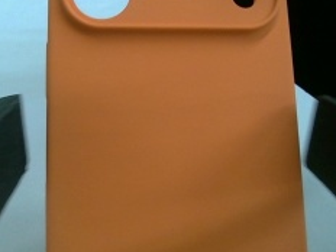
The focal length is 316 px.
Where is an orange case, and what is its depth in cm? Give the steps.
Location: (174, 134)
Endpoints: (48, 105), (294, 105)
Size in the image = 294 - 48 = 246 px
Physical size ≈ 6.4 cm
Depth = focal length · physical size / size in the image = 316 · 6.4 / 246 = 8.2 cm
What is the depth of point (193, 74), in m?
0.081
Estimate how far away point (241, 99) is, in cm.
8.2
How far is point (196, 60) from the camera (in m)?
0.082
